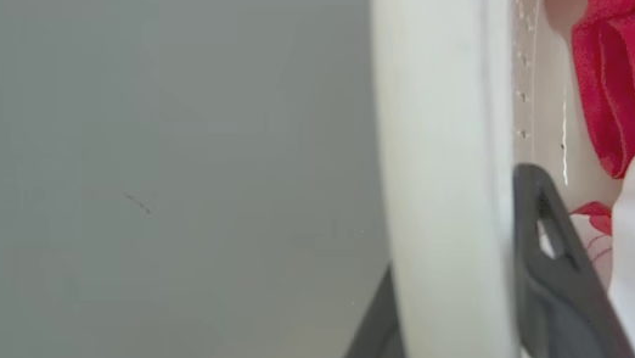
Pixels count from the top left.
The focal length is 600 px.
Guess how far the point at (80,342) is from the lens. Reply in plain English.
Answer:
The point at (80,342) has a depth from the camera of 0.37 meters.
Please report the distance between the lens and the point at (282,273). Reply in plain English.
Answer:
The depth of the point at (282,273) is 0.35 meters.
Find the depth of the point at (228,169). Reply in plain English.
Answer:
The scene depth at the point at (228,169) is 0.36 meters.
How far into the scene is the point at (304,59), counting from the camera? Reply in plain English.
Answer:
The estimated depth of the point at (304,59) from the camera is 0.35 meters.
How far does the camera sit from the point at (273,242)? Reply in plain English.
Answer:
In this image, the depth of the point at (273,242) is roughly 0.35 meters.
Depth estimate for the point at (112,201), please. Reply in plain English.
Answer:
From the viewpoint of this photo, the point at (112,201) is 0.37 meters away.
